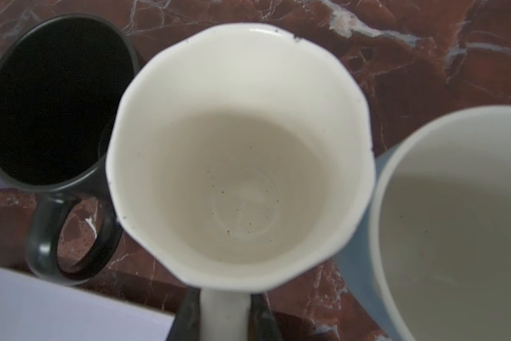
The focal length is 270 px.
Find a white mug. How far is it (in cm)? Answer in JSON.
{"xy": [242, 78], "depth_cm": 11.4}
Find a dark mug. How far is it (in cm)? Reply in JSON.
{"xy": [63, 74], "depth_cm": 15.8}
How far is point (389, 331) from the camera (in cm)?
8.5
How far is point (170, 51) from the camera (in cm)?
10.1
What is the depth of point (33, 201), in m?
0.220
